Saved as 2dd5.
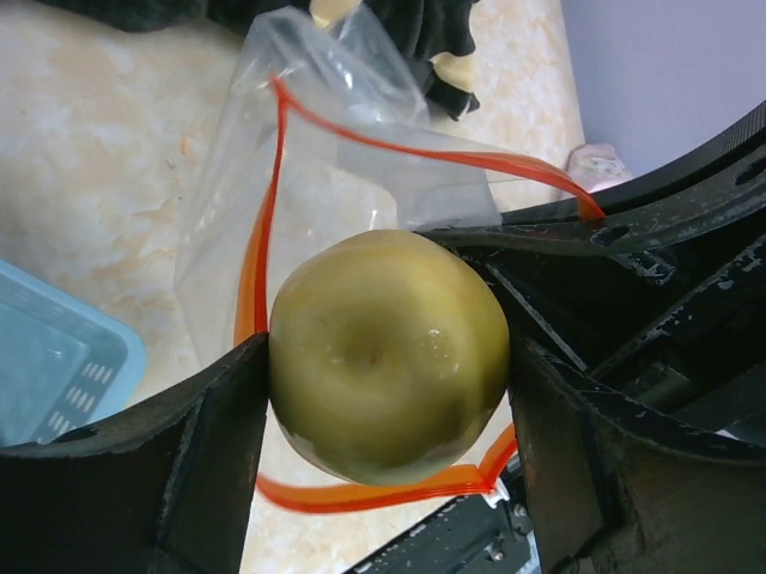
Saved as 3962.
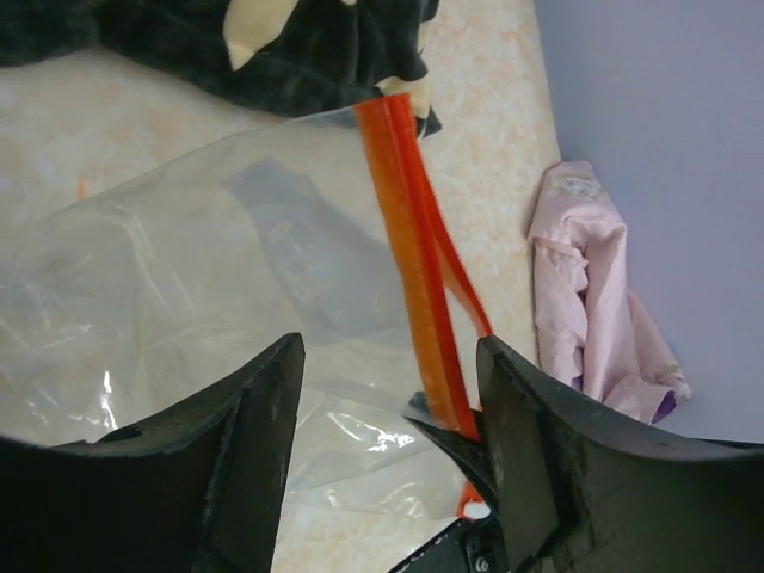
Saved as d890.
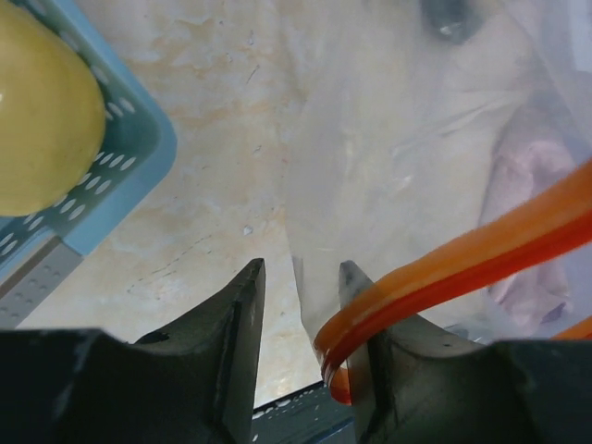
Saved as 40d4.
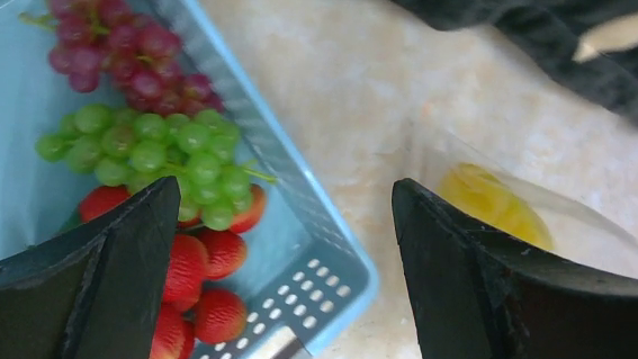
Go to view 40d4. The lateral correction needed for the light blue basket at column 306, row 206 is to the right.
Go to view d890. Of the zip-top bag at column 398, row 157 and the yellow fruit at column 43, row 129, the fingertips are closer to the yellow fruit.
